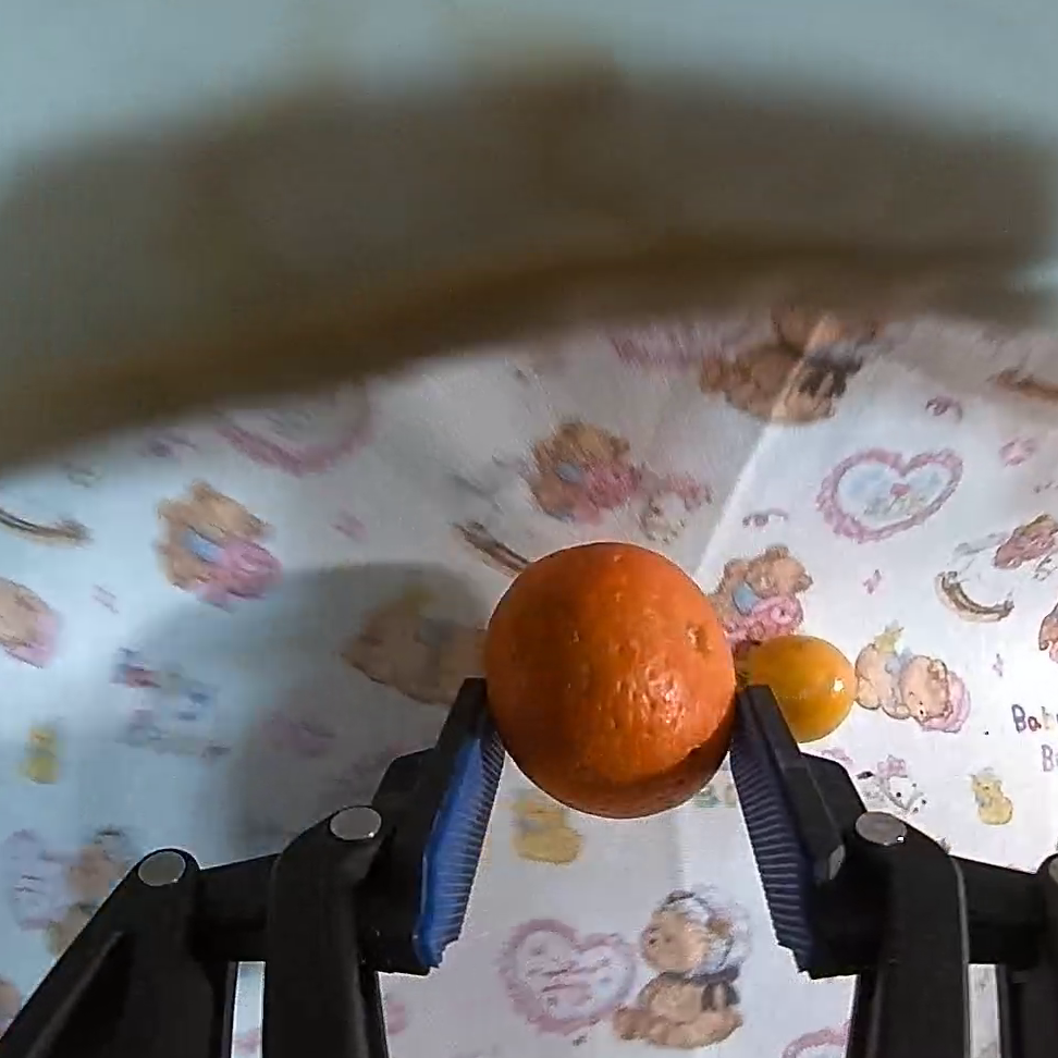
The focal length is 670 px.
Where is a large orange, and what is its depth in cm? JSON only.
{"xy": [611, 666], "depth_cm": 10.0}
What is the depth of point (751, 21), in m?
0.074
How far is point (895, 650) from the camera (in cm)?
18.5
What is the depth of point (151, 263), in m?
0.090
